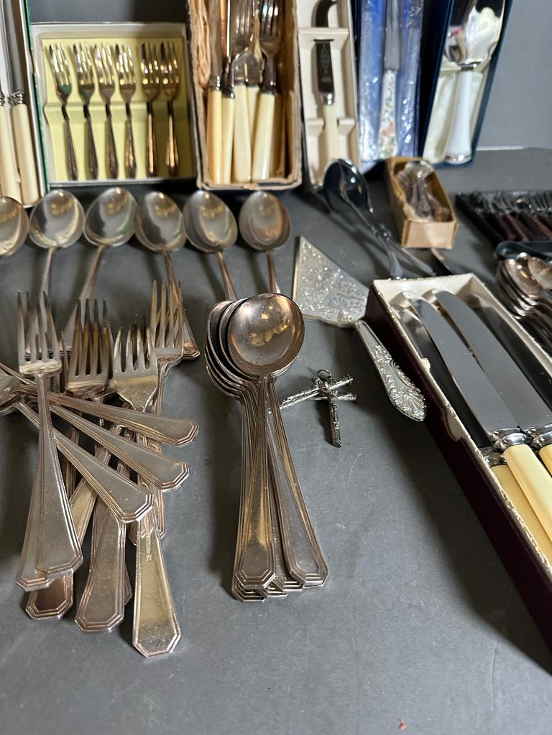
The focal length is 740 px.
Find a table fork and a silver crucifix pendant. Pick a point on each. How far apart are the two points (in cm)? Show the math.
Table fork: pixel (149, 541), depth ≈ 37.7 cm
Silver crucifix pendant: pixel (328, 395), depth ≈ 45.4 cm
Gap across the image ≈ 12.0 cm
Depth gap = 45.4 − 37.7 = 7.7 cm
Straight-line distance = √(gap across the image² + depth gap²) = √(12.0² + 7.7²) = 14.3 cm
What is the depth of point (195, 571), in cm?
38.0
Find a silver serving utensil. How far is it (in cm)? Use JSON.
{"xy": [348, 312], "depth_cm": 51.9}
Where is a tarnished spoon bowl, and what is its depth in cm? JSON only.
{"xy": [265, 334], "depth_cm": 45.3}
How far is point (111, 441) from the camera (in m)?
0.403
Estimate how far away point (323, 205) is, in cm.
64.5
